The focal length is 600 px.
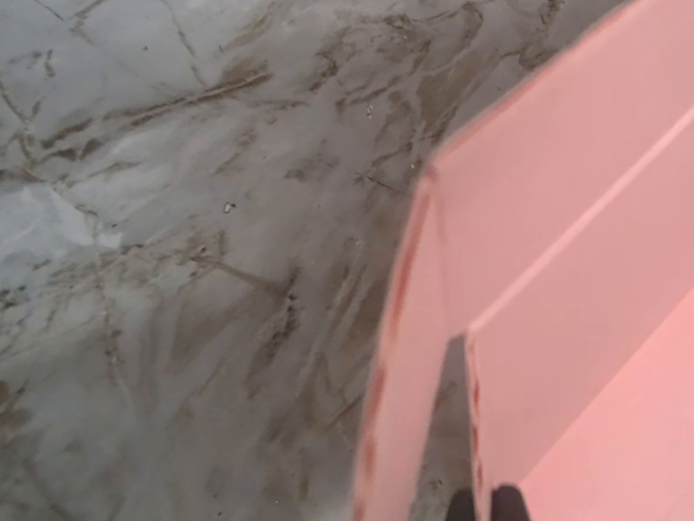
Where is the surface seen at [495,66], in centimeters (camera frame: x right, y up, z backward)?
(6.6, 8.0, -25.5)

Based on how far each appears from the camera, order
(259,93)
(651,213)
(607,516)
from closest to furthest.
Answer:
(651,213) → (607,516) → (259,93)

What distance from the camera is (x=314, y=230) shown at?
0.743 ft

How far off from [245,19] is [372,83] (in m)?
0.056

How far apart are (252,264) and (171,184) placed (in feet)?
0.128

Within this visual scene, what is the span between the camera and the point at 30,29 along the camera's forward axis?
24.2 cm

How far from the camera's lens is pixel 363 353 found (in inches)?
8.44

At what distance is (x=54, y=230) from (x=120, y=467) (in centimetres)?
7.3

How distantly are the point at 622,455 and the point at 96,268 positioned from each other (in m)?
0.185

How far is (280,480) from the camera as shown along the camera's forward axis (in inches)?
7.94

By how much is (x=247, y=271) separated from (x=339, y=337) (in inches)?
1.48

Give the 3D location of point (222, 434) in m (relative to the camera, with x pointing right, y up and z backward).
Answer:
(-0.035, -0.048, -0.205)

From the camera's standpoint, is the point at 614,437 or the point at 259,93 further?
the point at 259,93

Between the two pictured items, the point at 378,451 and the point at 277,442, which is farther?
the point at 277,442

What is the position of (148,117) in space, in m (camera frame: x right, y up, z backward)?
(-0.068, 0.049, -0.235)

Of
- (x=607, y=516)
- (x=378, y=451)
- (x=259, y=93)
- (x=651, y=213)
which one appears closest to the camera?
(x=378, y=451)

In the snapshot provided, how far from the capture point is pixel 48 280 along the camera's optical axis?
0.216m

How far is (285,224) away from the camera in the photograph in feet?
0.743

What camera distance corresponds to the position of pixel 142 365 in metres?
0.210

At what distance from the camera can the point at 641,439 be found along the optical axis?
0.677 feet

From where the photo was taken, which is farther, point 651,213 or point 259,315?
point 259,315

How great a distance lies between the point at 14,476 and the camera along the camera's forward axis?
199 millimetres

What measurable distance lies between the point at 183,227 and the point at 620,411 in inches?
6.46
